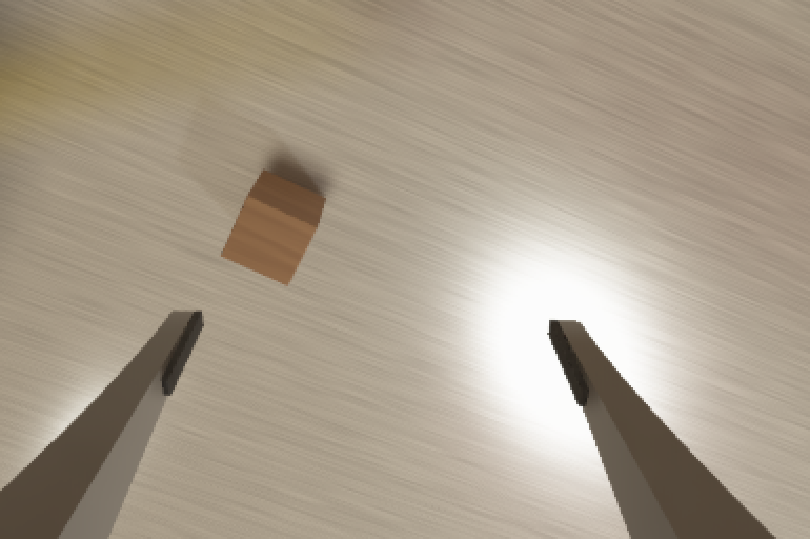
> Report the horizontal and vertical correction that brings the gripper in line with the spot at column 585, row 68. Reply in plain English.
You point straight at the spot at column 585, row 68 after moving 13.2 centimeters right and 0.1 centimeters up.
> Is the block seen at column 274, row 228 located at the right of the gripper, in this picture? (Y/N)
N
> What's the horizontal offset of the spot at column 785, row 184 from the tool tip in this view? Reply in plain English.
The lateral move that lines the hand up with the spot at column 785, row 184 is 27.6 centimeters right.
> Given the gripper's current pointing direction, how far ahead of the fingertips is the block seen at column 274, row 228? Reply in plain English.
The approach-axis offset between the TCP and the block seen at column 274, row 228 is 22.9 centimeters.
